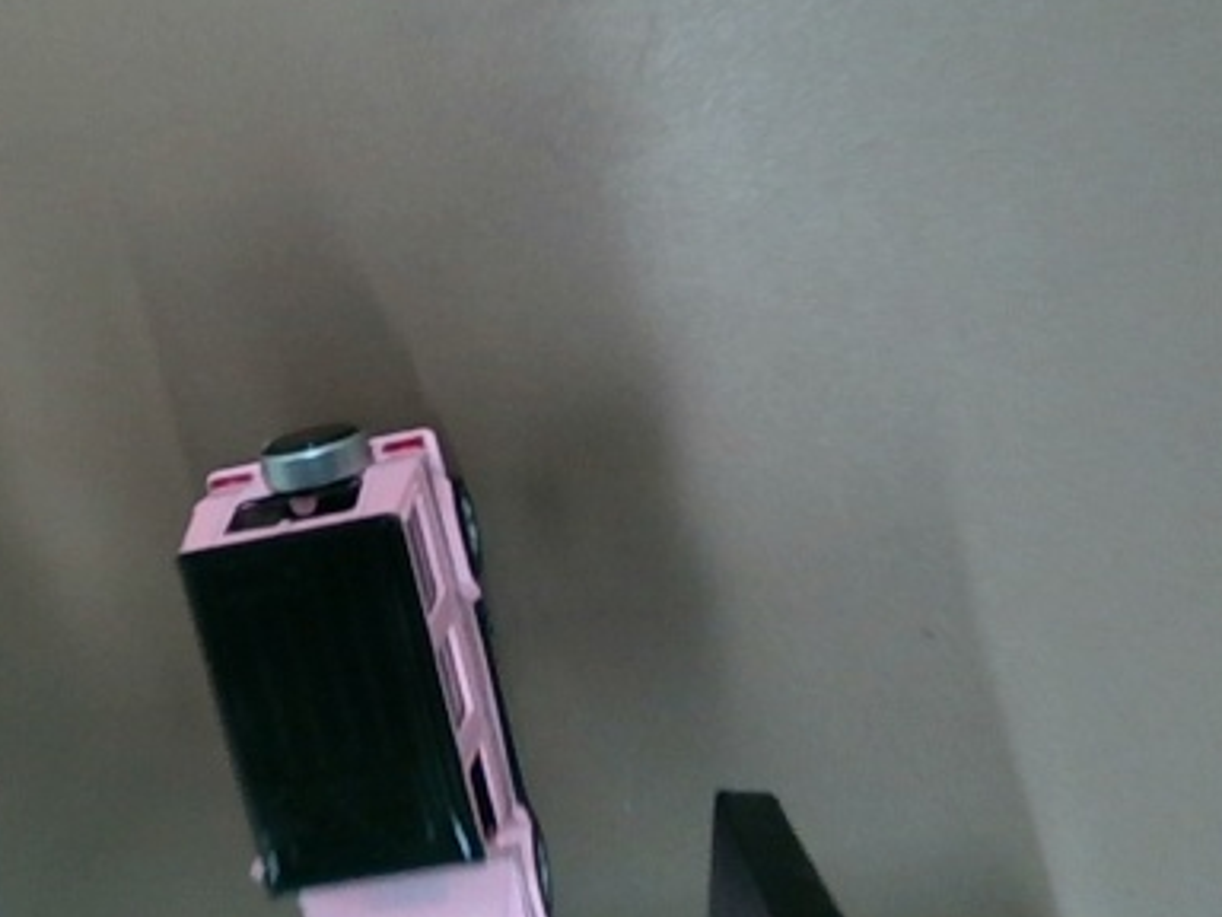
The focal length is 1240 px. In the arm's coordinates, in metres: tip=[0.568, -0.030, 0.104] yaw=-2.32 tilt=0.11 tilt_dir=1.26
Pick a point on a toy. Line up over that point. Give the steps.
Toy: at (326, 549)
Spot straight below the gripper: (402, 684)
Error right in the image ≈ -0.013 m
Error up in the image ≈ 0.024 m
Image right, in the arm's axes = (cos(yaw), sin(yaw)) = (cos(-2.32), sin(-2.32)) = (-0.681, -0.732)
Image up, in the arm's axes = (-sin(yaw), cos(yaw)) = (0.732, -0.681)
Move = error right × image right + error up × image up = -0.013 × (-0.681, -0.732) + 0.024 × (0.732, -0.681) = (0.026, -0.007) m
Target = tip + move = (0.568, -0.030) + (0.026, -0.007) = (0.594, -0.037) m
Distance to move = √(0.026² + (-0.007)²) = 0.027 m
Lined up before the move (within 0.02 m)? 0.027 ≥ 0.02, so no
